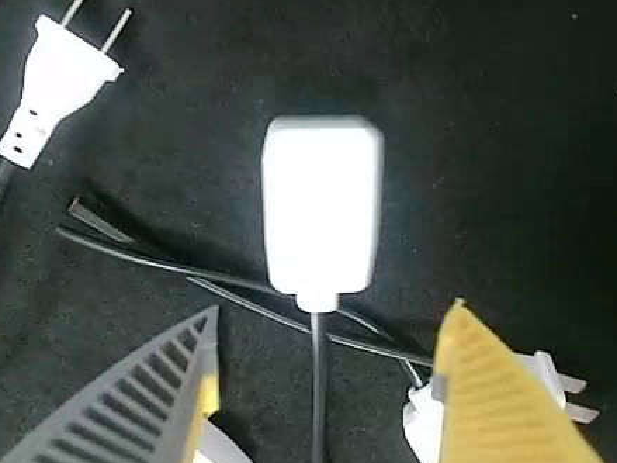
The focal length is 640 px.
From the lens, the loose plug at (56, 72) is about 6.5 inches away.
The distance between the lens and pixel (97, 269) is 8.0 inches.
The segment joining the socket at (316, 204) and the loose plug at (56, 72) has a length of 3.2 inches.
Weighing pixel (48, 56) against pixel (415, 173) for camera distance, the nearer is pixel (48, 56).
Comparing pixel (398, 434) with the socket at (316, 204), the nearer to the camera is the socket at (316, 204).
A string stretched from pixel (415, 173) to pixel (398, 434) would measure 3.8 inches.
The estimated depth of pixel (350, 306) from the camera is 8.4 inches.
